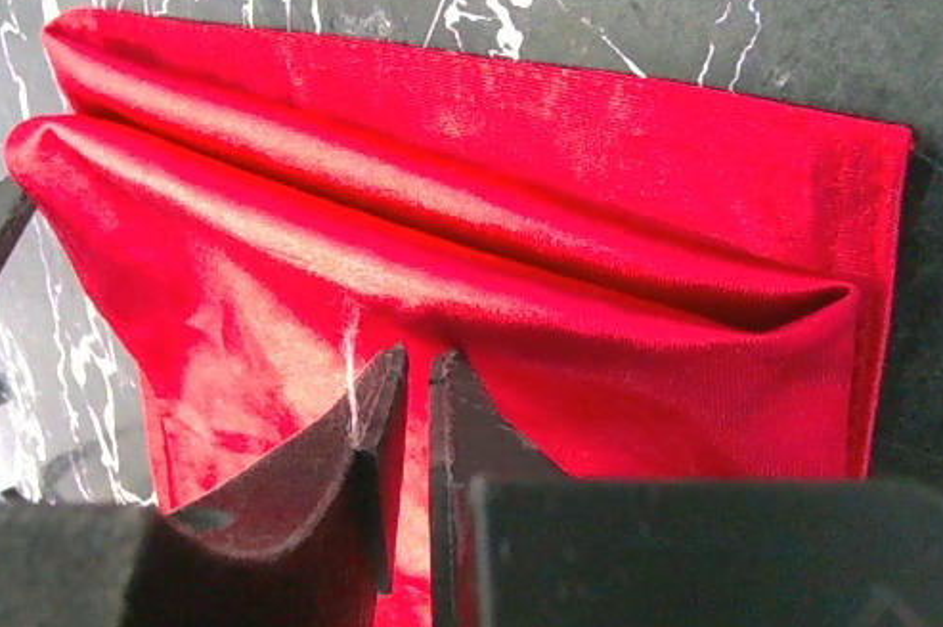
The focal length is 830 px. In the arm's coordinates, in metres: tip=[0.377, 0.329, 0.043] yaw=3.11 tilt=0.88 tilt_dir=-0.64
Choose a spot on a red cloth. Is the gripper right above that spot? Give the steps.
Red cloth: pixel (316, 195)
Spot straight below the gripper: (504, 322)
Error right in the picture ≈ -0.047 m
Error up in the picture ≈ 0.018 m
Picture right, in the arm's axes = (cos(yaw), sin(yaw)) = (cos(3.11), sin(3.11)) = (-1.000, 0.032)
Picture up, in the arm's axes = (-sin(yaw), cos(yaw)) = (-0.032, -1.000)
Move = error right · picture right + error up · picture up = -0.047 · (-1.000, 0.032) + 0.018 · (-0.032, -1.000) = (0.046, -0.020) m
Target = tip + move = (0.377, 0.329) + (0.046, -0.020) = (0.423, 0.309) m
Length of the move = √(0.046² + (-0.020)²) = 0.050 m
Lined up (within 0.02 m)? 0.050 ≥ 0.02, so no
